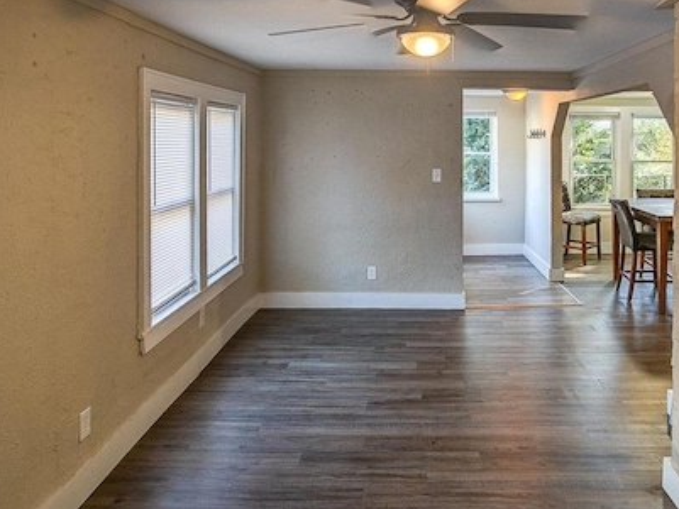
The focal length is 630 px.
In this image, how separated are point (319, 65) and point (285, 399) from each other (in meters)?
2.80

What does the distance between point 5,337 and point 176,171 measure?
186 cm

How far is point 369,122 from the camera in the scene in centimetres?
569

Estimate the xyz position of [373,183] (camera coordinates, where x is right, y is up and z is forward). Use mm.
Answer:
(311, 656, 5785)

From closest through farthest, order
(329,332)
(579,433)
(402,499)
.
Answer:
1. (402,499)
2. (579,433)
3. (329,332)

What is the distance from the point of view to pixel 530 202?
8420 mm

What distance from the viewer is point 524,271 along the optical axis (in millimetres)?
7681

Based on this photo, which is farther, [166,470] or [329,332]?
[329,332]

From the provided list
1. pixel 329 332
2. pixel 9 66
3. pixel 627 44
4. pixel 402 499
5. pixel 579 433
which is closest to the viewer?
pixel 9 66

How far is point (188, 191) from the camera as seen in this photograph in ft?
13.4

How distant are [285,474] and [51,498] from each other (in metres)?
0.97

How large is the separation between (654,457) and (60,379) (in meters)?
2.70

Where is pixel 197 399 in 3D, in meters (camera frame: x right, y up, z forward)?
(-0.84, -0.85, 3.81)

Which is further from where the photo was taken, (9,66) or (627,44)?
(627,44)

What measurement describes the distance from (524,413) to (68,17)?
2.99 metres

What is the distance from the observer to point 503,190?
347 inches

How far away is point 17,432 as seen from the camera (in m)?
2.31

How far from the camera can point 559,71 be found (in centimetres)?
555

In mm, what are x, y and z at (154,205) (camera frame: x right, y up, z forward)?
(-1033, 278, 3557)

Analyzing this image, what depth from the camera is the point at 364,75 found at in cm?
560

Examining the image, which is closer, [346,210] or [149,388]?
[149,388]

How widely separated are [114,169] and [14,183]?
780mm

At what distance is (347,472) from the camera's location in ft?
9.69
